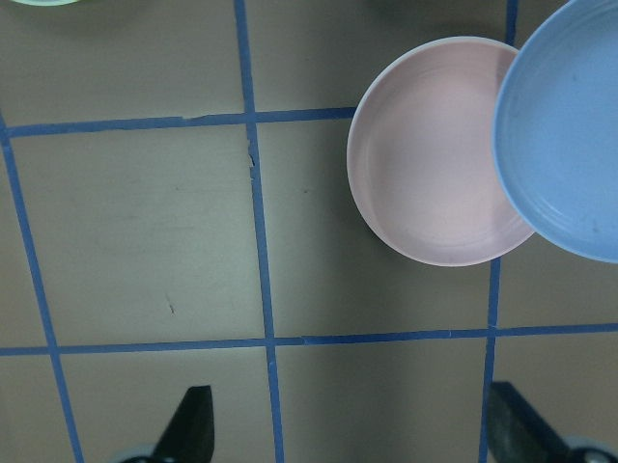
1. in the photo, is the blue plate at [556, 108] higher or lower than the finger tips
Higher.
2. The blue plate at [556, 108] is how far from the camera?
About 35.2 centimetres.
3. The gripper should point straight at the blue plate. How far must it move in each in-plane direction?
Right 18.1 centimetres; up 13.5 centimetres.
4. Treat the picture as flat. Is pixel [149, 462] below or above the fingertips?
Below.
